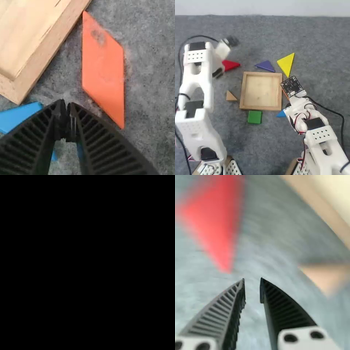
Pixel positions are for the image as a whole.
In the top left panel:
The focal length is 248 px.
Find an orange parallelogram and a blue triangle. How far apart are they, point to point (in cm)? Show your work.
Orange parallelogram: pixel (102, 66), depth ≈ 14.9 cm
Blue triangle: pixel (15, 118), depth ≈ 13.9 cm
Offset in the image plane ≈ 5.7 cm
Depth offset = 14.9 − 13.9 = 1.0 cm
Straight-line distance = √(offset in the image plane² + depth offset²) = √(5.7² + 1.0²) = 5.8 cm
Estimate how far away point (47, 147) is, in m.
0.102
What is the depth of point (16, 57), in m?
0.150
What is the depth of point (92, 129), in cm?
10.6
